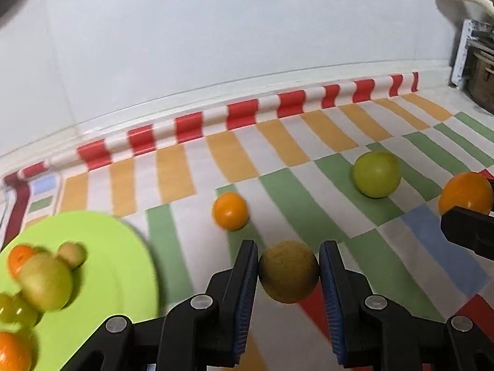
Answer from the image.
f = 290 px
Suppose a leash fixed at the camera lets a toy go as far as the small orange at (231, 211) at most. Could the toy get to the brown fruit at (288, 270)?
yes

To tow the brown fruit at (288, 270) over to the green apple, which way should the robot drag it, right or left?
right

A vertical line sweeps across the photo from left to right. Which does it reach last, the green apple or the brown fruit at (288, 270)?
the green apple

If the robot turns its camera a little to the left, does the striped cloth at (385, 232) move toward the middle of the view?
no

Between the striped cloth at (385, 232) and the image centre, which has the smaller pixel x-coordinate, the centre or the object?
the centre

